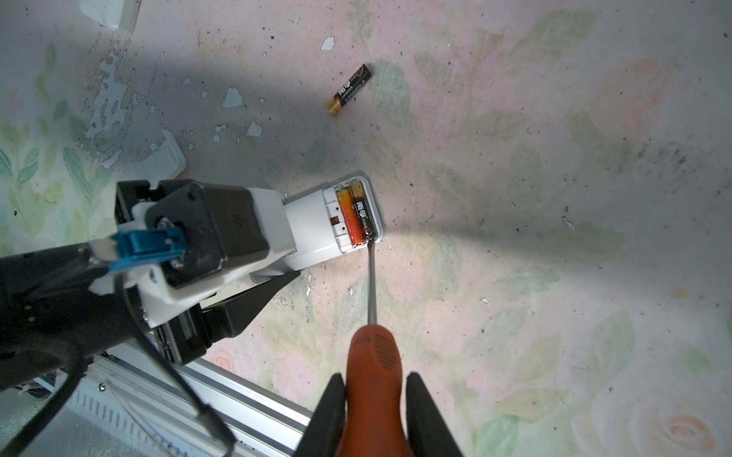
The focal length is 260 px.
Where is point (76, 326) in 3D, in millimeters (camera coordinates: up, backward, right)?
(-38, -120, -138)

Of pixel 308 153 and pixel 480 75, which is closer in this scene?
pixel 480 75

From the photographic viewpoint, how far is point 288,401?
0.254 m

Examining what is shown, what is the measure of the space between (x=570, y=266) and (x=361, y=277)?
0.159 metres

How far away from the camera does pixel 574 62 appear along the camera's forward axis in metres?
0.178

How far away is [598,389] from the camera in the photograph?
7.55 inches

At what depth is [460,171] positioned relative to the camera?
0.656 ft

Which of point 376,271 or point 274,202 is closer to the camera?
point 274,202

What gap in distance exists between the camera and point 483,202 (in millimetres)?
198

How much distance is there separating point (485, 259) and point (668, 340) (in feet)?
0.427

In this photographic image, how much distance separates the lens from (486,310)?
20.5cm

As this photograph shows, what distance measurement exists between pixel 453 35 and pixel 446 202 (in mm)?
116

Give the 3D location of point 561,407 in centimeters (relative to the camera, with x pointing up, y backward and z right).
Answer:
(-12.1, -19.9, 14.6)

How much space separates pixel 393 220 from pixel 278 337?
154mm

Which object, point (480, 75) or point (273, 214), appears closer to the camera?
point (273, 214)

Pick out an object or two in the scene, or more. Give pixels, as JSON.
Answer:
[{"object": "orange-handled screwdriver", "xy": [372, 356]}]

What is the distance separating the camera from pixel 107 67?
0.268 m

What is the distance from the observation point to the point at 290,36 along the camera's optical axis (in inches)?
8.70
